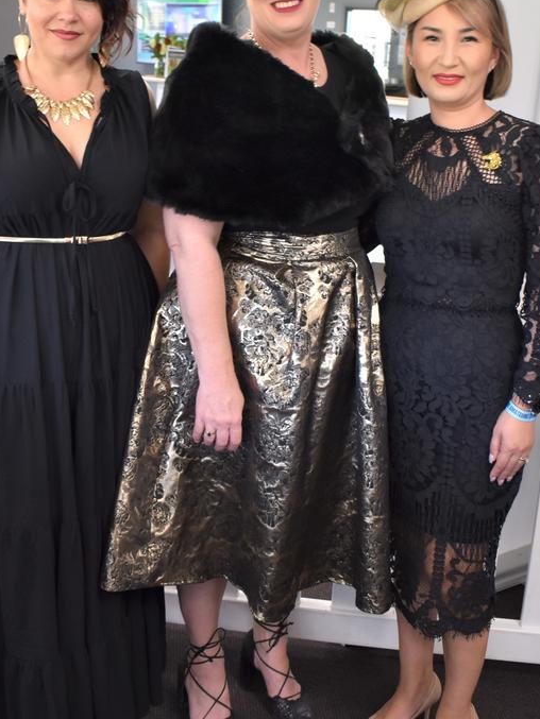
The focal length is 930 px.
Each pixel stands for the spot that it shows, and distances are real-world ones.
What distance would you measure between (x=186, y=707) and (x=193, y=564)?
456 millimetres

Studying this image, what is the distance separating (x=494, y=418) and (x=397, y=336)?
0.22m

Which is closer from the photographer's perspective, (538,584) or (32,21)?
(32,21)

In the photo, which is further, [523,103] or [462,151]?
[523,103]

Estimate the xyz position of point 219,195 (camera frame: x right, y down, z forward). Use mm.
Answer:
(-81, -262, 1487)

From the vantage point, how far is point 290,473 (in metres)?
1.63

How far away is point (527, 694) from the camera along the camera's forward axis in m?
2.20

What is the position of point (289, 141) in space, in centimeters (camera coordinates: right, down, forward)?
(3, -35, 150)

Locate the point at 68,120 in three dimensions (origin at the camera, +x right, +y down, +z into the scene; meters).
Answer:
(-0.33, -0.39, 1.51)

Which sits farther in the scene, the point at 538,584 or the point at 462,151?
the point at 538,584

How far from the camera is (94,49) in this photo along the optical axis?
1605 mm

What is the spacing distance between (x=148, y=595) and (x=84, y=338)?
1.77 feet

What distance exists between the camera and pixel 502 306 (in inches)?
63.2

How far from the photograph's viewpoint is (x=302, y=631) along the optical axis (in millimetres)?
2221

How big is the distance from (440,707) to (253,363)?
0.82 m

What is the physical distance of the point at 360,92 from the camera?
1.59 m

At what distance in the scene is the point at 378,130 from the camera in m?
1.58

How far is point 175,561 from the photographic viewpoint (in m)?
1.72

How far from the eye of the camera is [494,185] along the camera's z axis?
5.02 feet

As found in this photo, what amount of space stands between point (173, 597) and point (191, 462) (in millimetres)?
712

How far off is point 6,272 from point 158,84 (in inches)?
220
